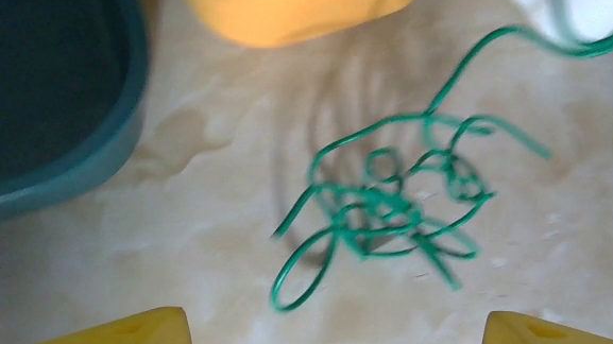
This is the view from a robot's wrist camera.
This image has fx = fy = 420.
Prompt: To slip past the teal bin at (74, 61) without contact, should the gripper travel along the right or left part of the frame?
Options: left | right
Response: right

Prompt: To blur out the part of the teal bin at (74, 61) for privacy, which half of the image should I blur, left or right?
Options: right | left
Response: left

